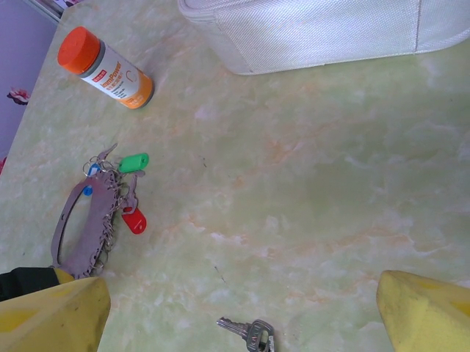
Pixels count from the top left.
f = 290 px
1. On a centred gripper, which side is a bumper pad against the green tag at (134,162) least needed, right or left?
right
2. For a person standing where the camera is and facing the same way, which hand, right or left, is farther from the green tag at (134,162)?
right
